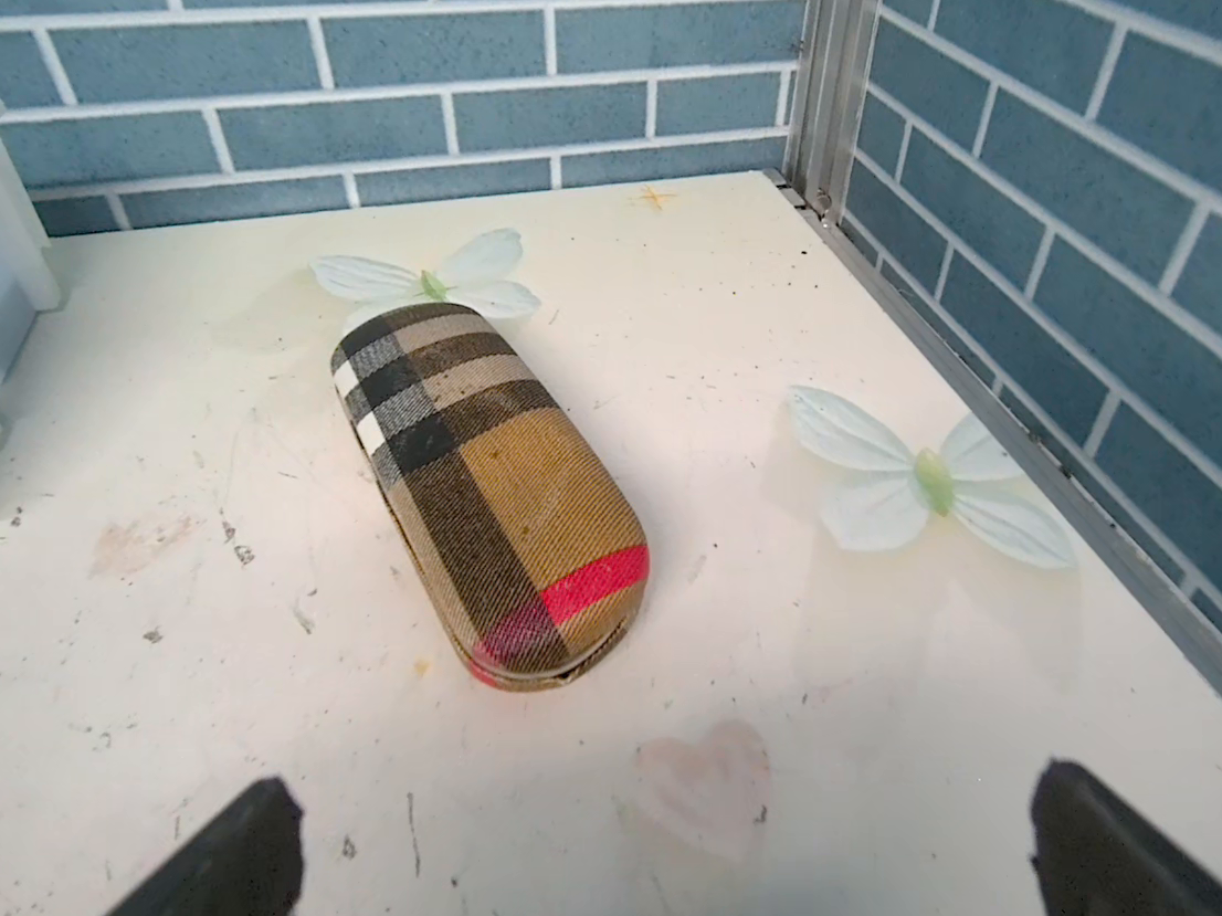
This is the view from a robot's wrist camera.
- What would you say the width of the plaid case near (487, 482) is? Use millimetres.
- 61 mm
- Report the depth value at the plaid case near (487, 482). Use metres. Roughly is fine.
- 0.23 m
